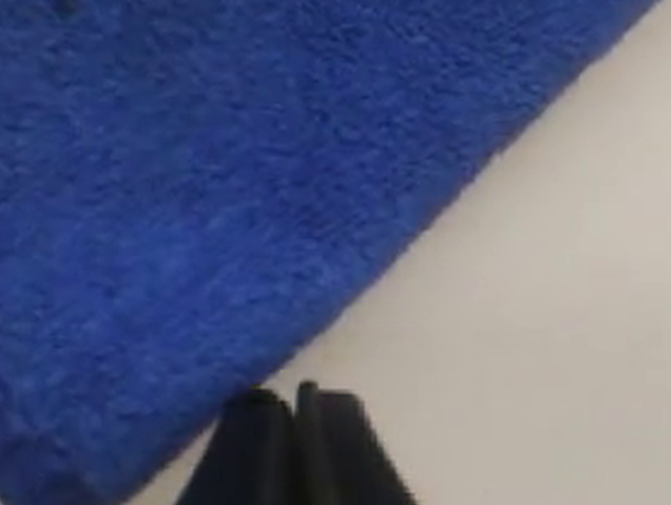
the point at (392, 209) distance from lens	5.5 inches.
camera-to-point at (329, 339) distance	5.9 inches.
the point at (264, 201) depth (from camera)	5.2 inches.
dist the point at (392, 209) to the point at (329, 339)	0.8 inches.
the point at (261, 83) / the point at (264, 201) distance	0.5 inches.
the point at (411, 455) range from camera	6.3 inches.
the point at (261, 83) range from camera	5.2 inches.
